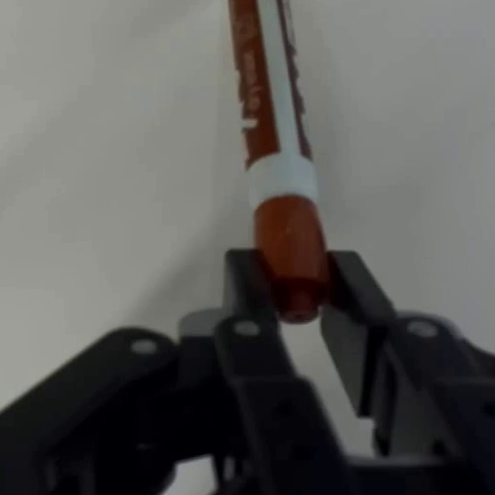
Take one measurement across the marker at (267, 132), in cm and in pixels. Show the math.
True size ≈ 1.6 cm
Opposite edges: (244, 136), (303, 127)
Size in the image = √((303 − 244)² + (136 − 127)²) = 60 px
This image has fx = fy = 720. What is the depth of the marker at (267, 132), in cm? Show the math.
Distance from the camera = focal length × true size ÷ size in the image = 720 × 1.6 ÷ 60 = 19.2 cm
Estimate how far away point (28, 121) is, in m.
0.206
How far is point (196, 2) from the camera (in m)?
0.222
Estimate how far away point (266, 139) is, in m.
0.187
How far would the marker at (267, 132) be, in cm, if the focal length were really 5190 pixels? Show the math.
Distance from the camera = focal length × true size ÷ size in the image = 5190 × 1.6 ÷ 60 = 138.4 cm
